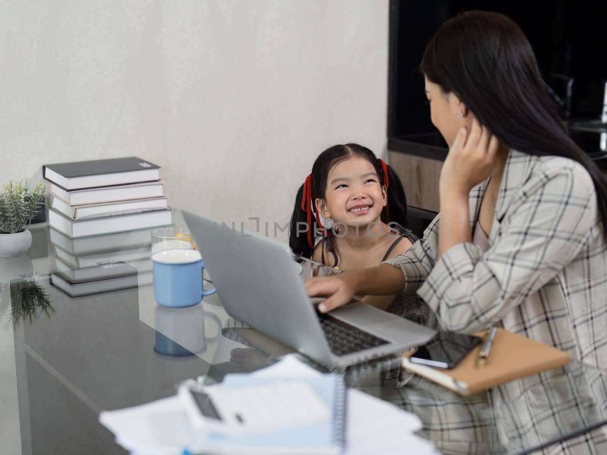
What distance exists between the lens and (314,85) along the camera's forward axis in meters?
2.55

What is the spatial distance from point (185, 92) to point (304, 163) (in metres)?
0.51

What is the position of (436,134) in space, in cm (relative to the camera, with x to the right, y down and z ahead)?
(52, -36, 286)

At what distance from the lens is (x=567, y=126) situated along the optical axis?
2.79m

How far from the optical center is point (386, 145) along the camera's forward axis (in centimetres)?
277

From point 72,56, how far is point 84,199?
457mm

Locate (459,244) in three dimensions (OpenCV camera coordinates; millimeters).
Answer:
(248, 28, 1173)

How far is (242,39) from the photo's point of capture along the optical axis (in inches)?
93.0

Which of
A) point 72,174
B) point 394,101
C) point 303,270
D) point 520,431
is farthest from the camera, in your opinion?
point 394,101

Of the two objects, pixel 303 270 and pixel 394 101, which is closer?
pixel 303 270

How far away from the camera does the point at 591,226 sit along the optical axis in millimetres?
1119

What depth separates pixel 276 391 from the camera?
802 millimetres

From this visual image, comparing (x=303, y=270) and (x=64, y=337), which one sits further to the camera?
(x=303, y=270)

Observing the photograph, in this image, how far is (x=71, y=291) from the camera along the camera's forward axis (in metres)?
1.50

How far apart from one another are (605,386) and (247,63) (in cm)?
167

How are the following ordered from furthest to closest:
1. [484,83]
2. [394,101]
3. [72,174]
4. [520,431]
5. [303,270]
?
[394,101]
[72,174]
[303,270]
[484,83]
[520,431]

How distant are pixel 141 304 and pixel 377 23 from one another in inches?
63.5

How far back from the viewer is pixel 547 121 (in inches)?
45.8

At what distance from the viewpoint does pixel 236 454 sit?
72 centimetres

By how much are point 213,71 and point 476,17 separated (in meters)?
1.31

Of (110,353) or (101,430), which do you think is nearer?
(110,353)

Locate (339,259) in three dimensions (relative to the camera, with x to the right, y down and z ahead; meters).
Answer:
(0.10, 0.08, 1.97)

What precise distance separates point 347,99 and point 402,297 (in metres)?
1.32
